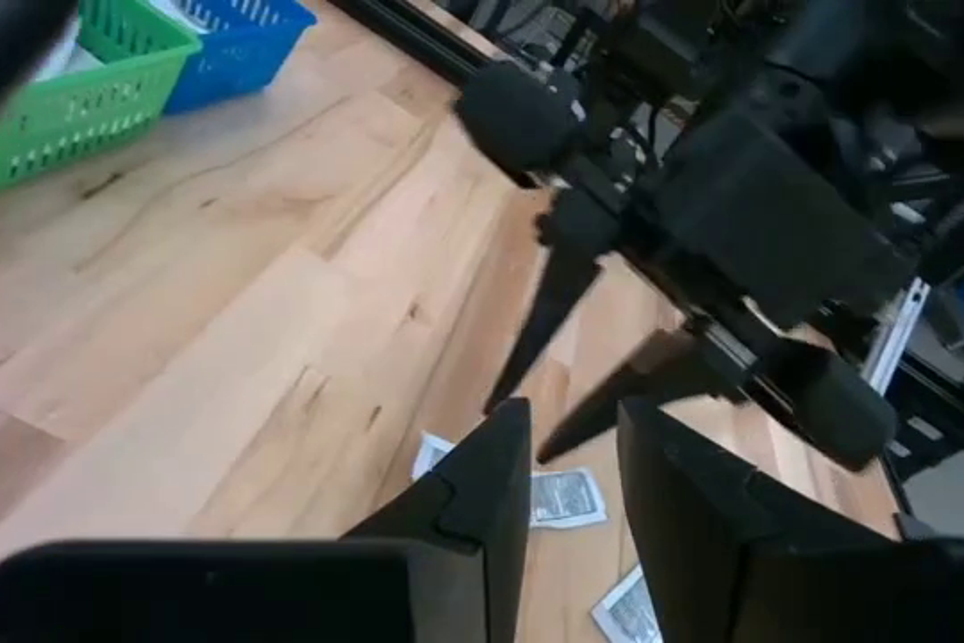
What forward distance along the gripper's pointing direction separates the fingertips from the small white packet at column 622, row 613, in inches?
4.1

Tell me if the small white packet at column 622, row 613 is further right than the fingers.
Yes.

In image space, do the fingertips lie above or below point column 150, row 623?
Above.

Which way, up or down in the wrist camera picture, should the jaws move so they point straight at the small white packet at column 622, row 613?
down

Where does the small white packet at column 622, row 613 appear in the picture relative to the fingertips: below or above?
Below.

